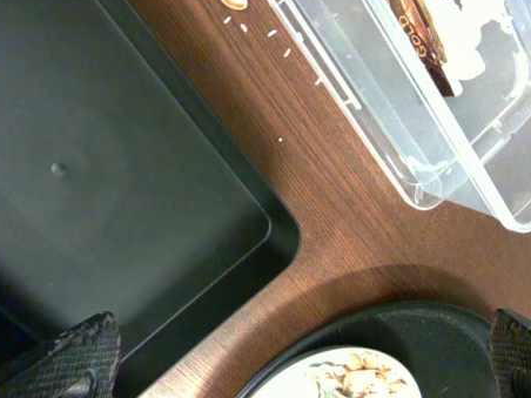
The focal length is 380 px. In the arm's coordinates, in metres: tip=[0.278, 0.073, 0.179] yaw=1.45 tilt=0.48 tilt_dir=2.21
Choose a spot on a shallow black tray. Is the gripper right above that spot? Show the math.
Shallow black tray: pixel (109, 211)
Spot straight below the gripper: (213, 209)
Offset right in the picture ≈ -0.067 m
Offset up in the picture ≈ 0.001 m
Picture right, in the arm's axes = (cos(yaw), sin(yaw)) = (cos(1.45), sin(1.45)) = (0.121, 0.993)
Picture up, in the arm's axes = (-sin(yaw), cos(yaw)) = (-0.993, 0.121)
Move = offset right × picture right + offset up × picture up = -0.067 × (0.121, 0.993) + 0.001 × (-0.993, 0.121) = (-0.009, -0.066) m
Target = tip + move = (0.278, 0.073) + (-0.009, -0.066) = (0.269, 0.007) m
Distance to move = √((-0.009)² + (-0.066)²) = 0.067 m
Lined up (within 0.02 m)? 0.067 ≥ 0.02, so no
